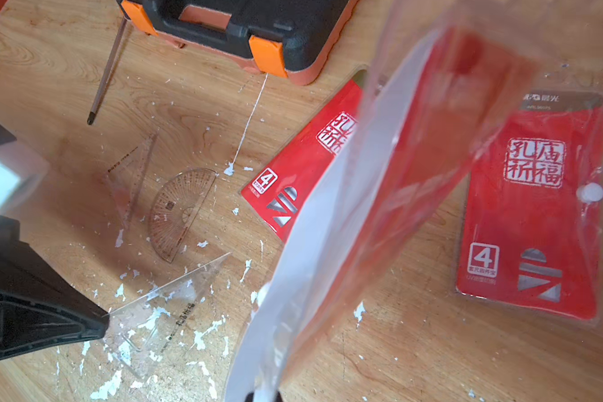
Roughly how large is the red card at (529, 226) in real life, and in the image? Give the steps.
Real size ≈ 16.5 cm
Edge pixels: (526, 307), (536, 90)
Size in the image = √((536 - 526)² + (307 - 90)²) = 217 px
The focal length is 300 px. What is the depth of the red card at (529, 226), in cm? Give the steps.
Distance from the camera = focal length × real size / size in the image = 300 × 16.5 / 217 = 22.8 cm
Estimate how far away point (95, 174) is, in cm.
36.8
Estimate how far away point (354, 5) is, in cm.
30.7
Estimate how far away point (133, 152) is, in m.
0.359
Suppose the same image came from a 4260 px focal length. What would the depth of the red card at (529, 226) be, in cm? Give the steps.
Distance from the camera = focal length × real size / size in the image = 4260 × 16.5 / 217 = 323.9 cm
